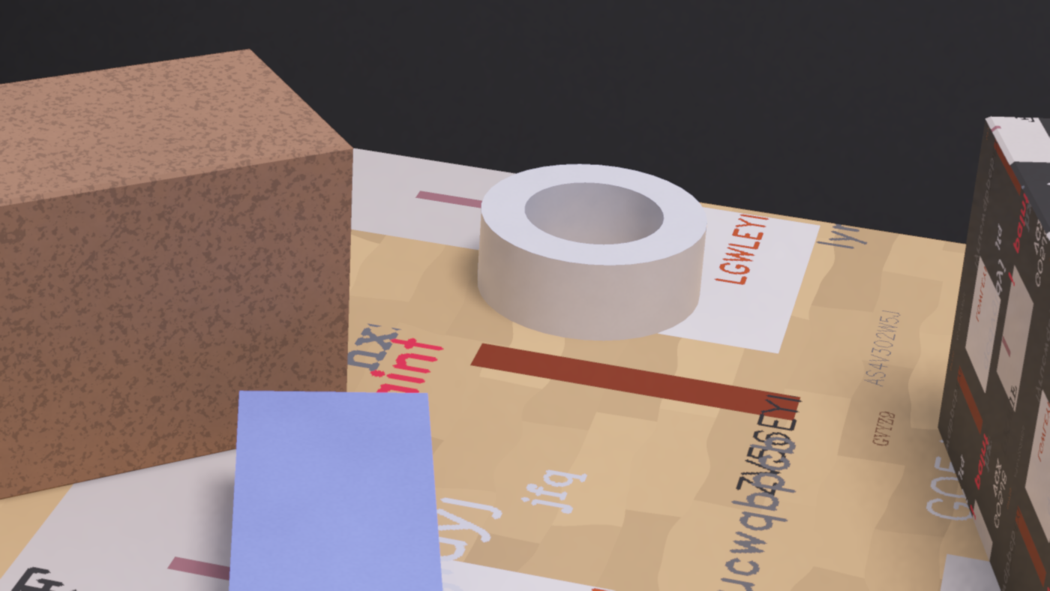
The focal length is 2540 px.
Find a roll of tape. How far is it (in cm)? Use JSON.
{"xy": [589, 274], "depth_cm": 55.8}
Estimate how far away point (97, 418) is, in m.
0.497
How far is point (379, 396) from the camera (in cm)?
49.3
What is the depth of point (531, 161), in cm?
87.9
